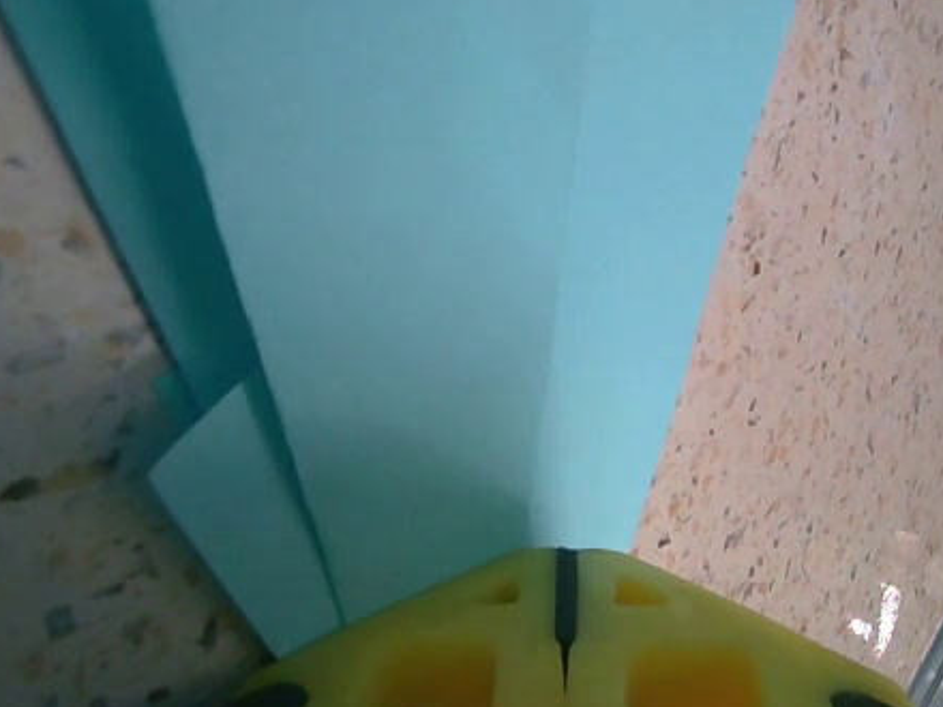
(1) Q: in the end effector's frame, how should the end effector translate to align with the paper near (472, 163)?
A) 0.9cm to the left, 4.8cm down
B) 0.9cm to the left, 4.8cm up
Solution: B
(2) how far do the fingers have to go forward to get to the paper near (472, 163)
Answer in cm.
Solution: 0.6cm
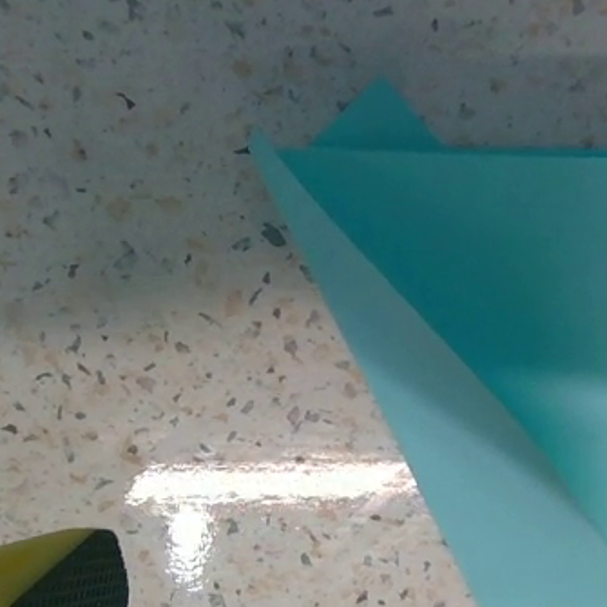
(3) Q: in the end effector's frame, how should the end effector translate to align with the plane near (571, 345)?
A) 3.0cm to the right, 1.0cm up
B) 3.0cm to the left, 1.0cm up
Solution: A
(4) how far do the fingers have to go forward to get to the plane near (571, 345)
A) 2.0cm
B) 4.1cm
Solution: B
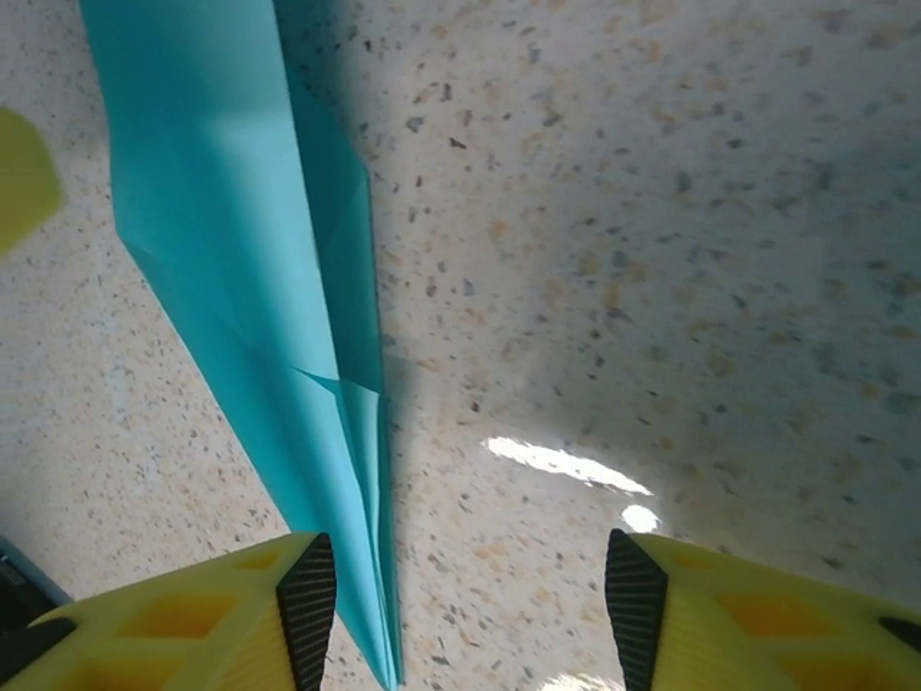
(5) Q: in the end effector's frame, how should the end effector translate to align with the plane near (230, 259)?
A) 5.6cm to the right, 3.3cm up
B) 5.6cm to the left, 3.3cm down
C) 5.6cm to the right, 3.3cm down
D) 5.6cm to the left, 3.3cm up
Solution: D
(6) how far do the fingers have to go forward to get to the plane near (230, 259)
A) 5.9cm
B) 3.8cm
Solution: A
